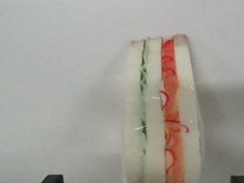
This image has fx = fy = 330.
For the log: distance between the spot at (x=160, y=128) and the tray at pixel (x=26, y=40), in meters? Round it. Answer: Approx. 0.14 m.
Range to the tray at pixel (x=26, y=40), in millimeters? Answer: Approx. 287 mm.
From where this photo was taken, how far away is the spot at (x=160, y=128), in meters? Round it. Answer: Approx. 0.22 m.
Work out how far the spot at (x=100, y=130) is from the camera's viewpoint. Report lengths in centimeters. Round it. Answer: Approx. 29 cm.
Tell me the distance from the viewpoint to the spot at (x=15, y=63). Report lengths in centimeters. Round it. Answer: Approx. 29 cm.
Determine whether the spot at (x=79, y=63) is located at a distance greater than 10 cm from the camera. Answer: Yes.
